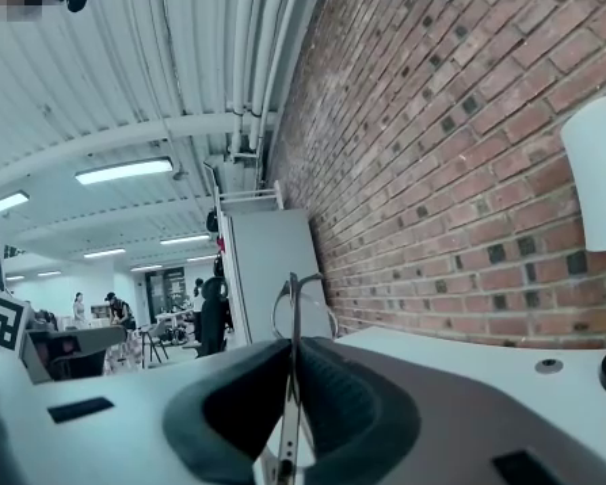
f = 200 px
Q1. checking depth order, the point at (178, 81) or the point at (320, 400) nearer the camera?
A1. the point at (320, 400)

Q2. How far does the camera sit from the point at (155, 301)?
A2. 3.418 m

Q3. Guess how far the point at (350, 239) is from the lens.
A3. 0.996 m

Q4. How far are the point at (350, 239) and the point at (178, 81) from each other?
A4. 2.022 m

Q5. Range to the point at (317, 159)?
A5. 1.194 m

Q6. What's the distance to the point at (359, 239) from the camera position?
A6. 0.921 m

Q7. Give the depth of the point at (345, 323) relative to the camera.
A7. 1.159 m

